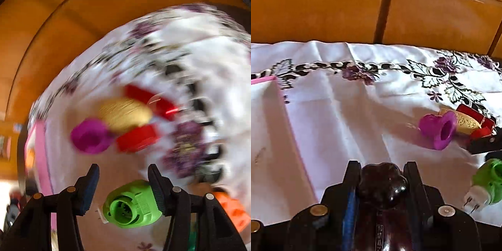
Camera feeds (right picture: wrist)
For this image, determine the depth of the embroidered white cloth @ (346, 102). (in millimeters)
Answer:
331 mm
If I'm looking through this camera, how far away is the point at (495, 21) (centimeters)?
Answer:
55.4 cm
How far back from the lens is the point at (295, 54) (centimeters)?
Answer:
39.2 cm
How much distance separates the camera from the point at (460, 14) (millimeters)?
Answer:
518 mm
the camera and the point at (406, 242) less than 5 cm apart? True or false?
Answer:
False
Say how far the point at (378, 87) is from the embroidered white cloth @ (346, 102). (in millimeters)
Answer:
70 mm
